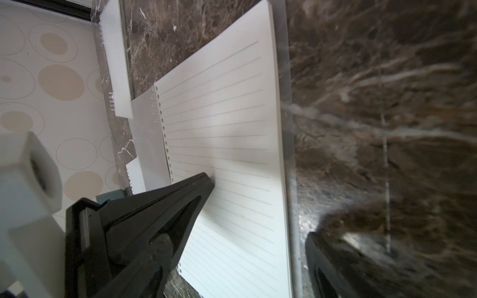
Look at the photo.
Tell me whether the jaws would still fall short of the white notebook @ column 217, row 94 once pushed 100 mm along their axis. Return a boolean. false
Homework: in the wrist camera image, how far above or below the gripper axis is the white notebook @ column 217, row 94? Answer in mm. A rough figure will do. 62 mm up
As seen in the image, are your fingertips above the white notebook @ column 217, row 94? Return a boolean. false
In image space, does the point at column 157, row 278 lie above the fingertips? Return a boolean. false
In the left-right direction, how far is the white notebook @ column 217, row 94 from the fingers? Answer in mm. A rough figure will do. 18 mm left
